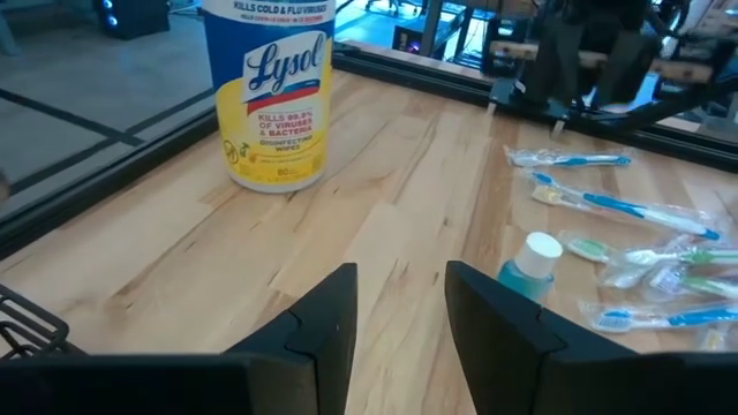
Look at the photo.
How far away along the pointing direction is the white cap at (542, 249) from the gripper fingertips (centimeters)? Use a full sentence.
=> Moving straight along its axis, the tool tip reaches the level of the white cap at (542, 249) after 11.1 centimeters.
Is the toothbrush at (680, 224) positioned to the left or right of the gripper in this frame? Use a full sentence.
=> To bring the tool in line with the toothbrush at (680, 224), nudge it right.
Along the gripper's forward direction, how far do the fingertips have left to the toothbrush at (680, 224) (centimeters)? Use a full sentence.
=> In the pointing direction, the distance still to close between the jaws and the toothbrush at (680, 224) is 24.2 centimeters.
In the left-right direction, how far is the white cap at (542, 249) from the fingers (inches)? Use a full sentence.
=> To line the gripper up with the white cap at (542, 249), it needs to move 3.7 inches right.
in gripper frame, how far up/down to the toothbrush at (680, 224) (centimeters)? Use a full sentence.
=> The up/down move of the end effector in its own frame that lines it up with the toothbrush at (680, 224) is 8.1 centimeters down.
